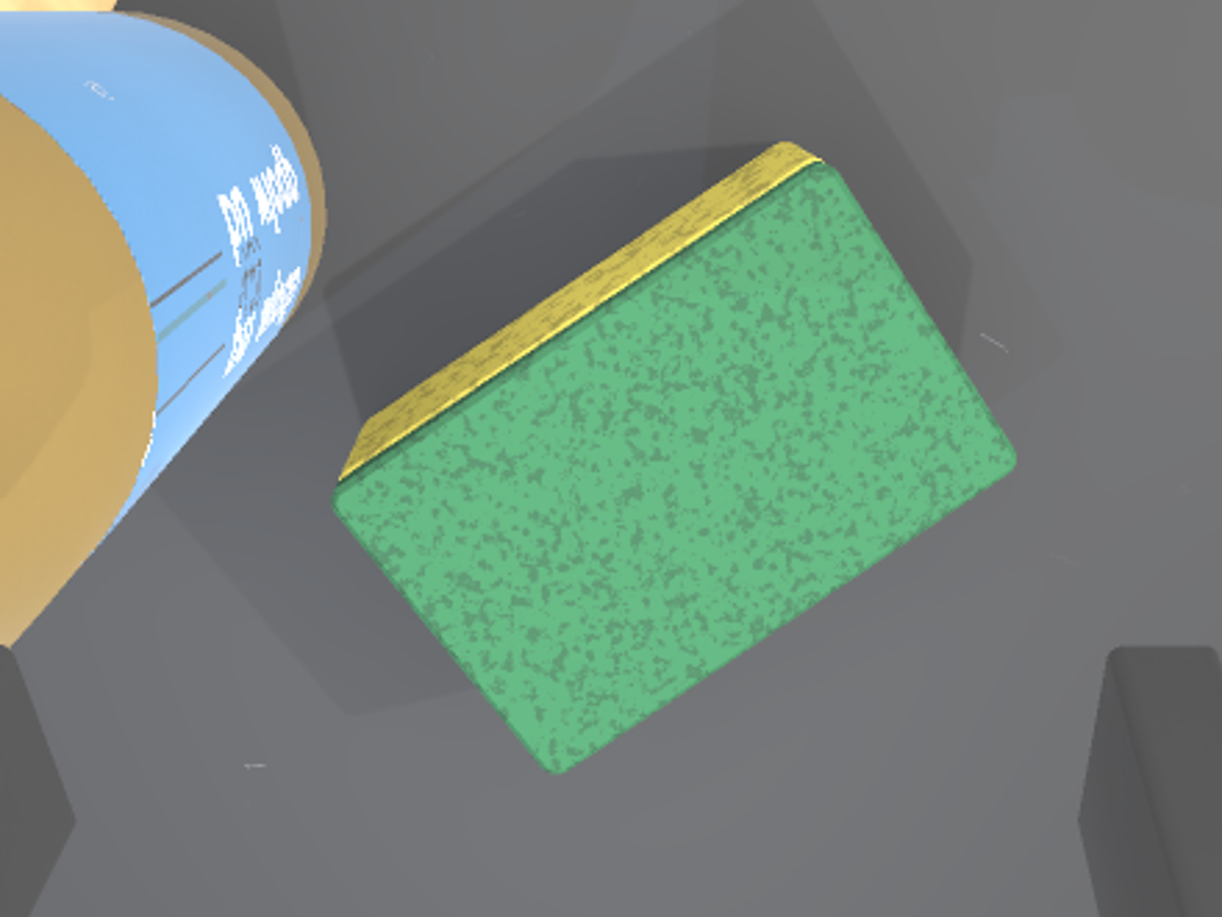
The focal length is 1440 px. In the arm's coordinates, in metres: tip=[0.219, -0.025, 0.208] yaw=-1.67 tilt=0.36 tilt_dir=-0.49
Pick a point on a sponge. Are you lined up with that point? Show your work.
Sponge: pixel (670, 457)
Going straight down, the gripper lands at: (561, 282)
Error right in the picture ~ 0.016 m
Error up in the picture ~ -0.020 m
Picture right, in the arm's axes = (cos(yaw), sin(yaw)) = (cos(-1.67), sin(-1.67)) = (-0.099, -0.995)
Picture up, in the arm's axes = (-sin(yaw), cos(yaw)) = (0.995, -0.099)
Move = error right * picture right + error up * picture up = 0.016 * (-0.099, -0.995) + (-0.020) * (0.995, -0.099) = (-0.021, -0.014) m
Goal = tip + move = (0.219, -0.025) + (-0.021, -0.014) = (0.198, -0.039) m
Length of the move = sqrt((-0.021)**2 + (-0.014)**2) = 0.025 m
Lined up (within 0.02 m)? 0.025 >= 0.02, so no
